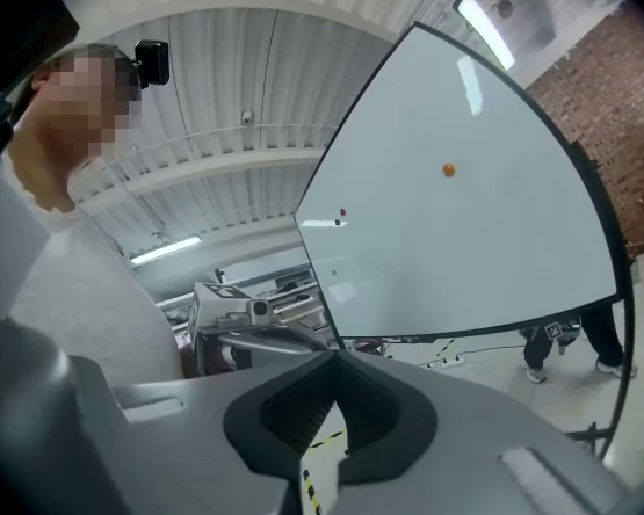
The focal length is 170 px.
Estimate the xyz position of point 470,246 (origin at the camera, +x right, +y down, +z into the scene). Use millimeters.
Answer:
(381, -34, 361)

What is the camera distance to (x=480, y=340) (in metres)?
1.294

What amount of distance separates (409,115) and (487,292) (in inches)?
22.16

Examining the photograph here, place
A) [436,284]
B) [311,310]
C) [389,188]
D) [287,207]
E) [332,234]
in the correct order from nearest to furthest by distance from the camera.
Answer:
[436,284] → [389,188] → [332,234] → [311,310] → [287,207]

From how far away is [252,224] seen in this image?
3.180 m

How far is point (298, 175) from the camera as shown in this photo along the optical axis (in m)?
2.552

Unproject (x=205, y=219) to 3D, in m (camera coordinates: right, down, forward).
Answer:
(-1.862, -0.614, 2.566)

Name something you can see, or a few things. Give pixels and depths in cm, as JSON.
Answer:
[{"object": "orange magnet", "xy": [447, 169], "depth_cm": 37.3}]

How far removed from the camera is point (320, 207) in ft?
3.043

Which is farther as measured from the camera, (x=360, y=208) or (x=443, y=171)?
(x=360, y=208)

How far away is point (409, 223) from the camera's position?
0.511 m

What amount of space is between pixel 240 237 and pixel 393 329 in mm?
3271

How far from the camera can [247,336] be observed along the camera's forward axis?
0.145m

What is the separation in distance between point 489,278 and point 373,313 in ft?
1.620

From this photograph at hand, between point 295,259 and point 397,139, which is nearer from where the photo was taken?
point 397,139

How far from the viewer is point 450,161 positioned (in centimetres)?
35.9

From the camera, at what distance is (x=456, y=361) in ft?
4.453

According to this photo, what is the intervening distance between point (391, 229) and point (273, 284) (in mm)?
3382
